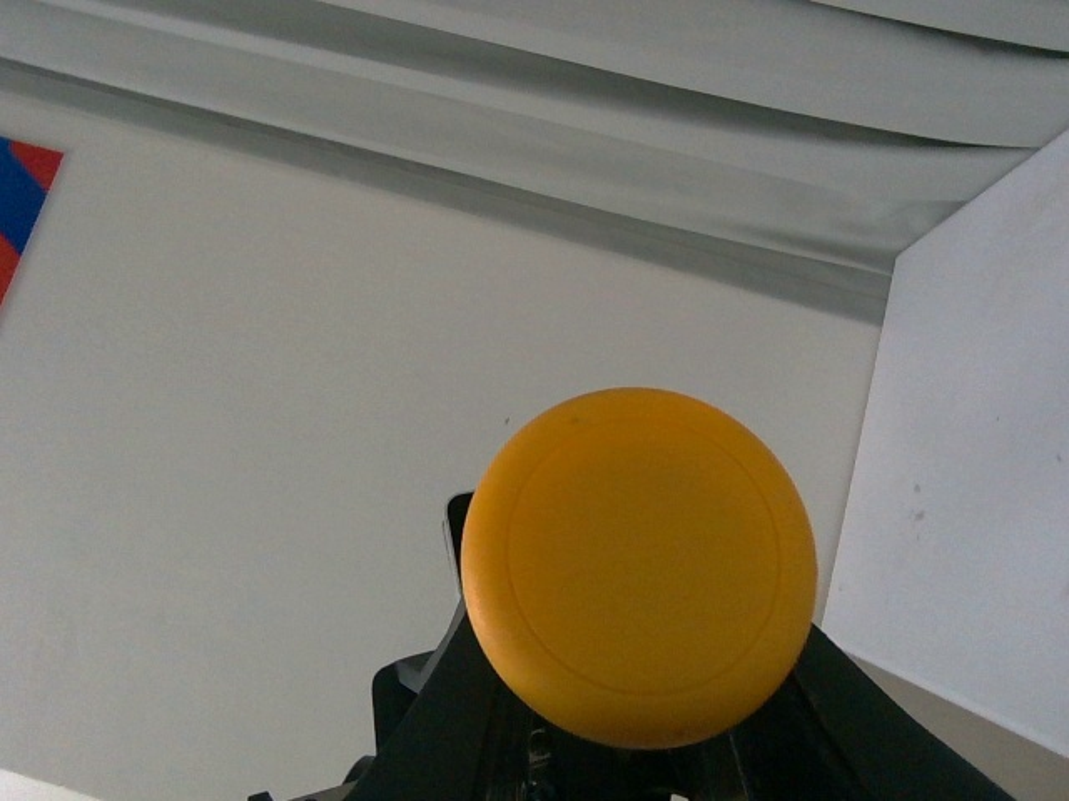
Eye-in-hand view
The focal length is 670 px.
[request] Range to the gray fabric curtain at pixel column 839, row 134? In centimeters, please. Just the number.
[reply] 58.8
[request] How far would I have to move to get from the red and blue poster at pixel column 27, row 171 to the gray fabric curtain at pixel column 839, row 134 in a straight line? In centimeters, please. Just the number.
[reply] 97.5
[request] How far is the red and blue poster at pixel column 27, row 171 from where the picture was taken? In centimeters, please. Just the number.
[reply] 86.0
